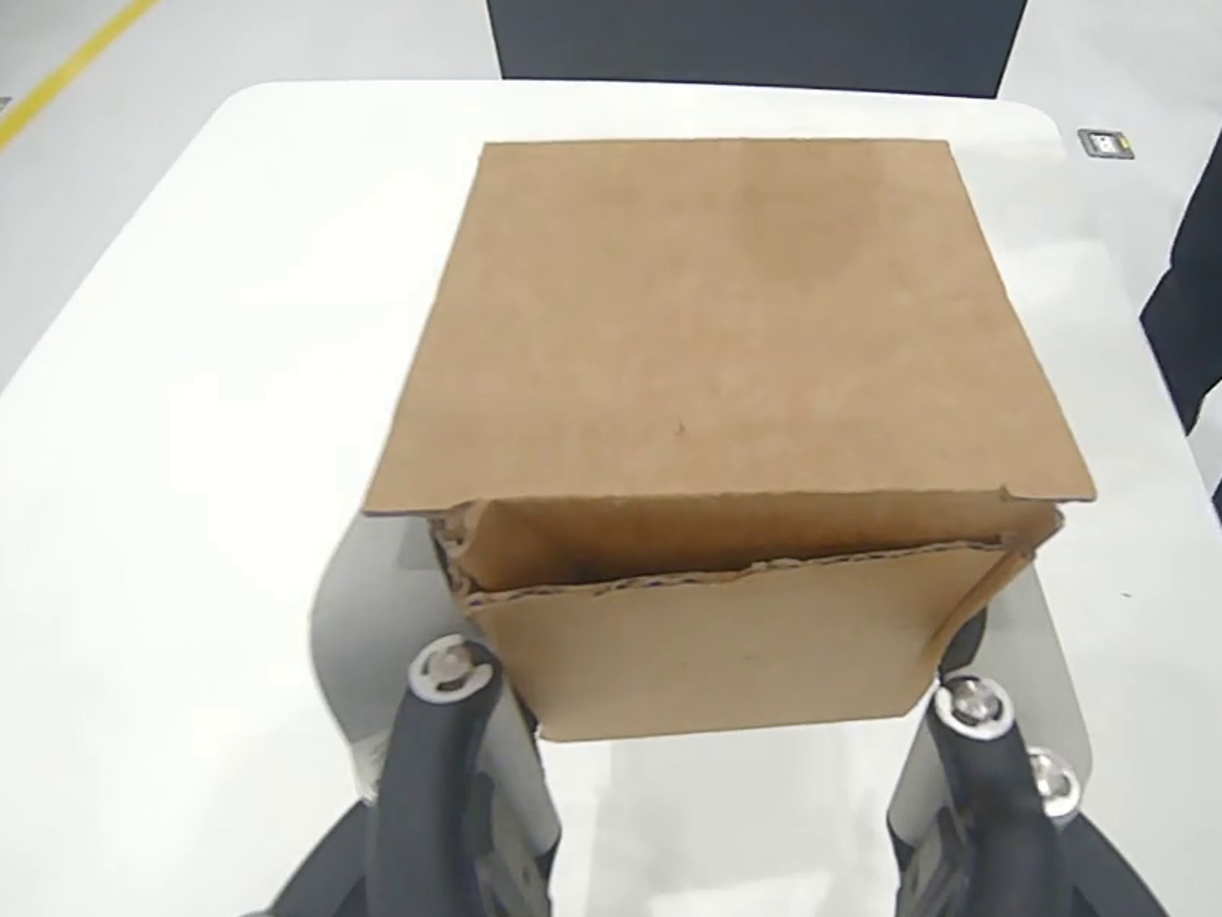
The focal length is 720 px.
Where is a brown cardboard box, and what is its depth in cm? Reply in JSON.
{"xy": [725, 433], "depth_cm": 8.6}
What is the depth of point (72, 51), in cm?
189.2
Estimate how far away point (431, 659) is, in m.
0.09
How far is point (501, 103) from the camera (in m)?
0.49
